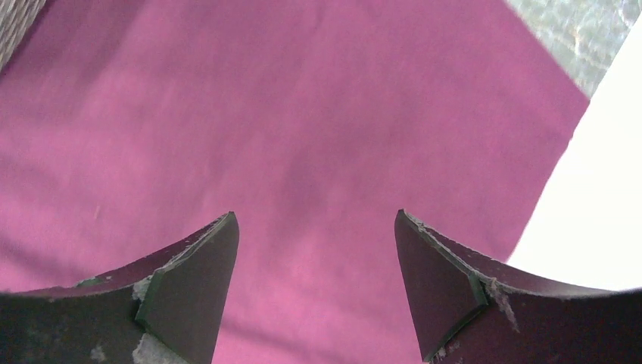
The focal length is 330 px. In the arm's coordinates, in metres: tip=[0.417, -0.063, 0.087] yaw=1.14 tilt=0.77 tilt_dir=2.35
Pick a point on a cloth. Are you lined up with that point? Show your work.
Cloth: pixel (317, 114)
Where the gripper would land if lowered straight down: (281, 189)
Error right in the picture ~ 0.026 m
Error up in the picture ~ 0.049 m
Picture right, in the arm's axes = (cos(yaw), sin(yaw)) = (cos(1.14), sin(1.14)) = (0.418, 0.909)
Picture up, in the arm's axes = (-sin(yaw), cos(yaw)) = (-0.909, 0.418)
Move = error right * picture right + error up * picture up = 0.026 * (0.418, 0.909) + 0.049 * (-0.909, 0.418) = (-0.034, 0.044) m
New position = tip + move = (0.417, -0.063) + (-0.034, 0.044) = (0.383, -0.019) m
Length of the move = sqrt((-0.034)**2 + 0.044**2) = 0.056 m
Lined up (within 0.02 m)? 0.056 >= 0.02, so no
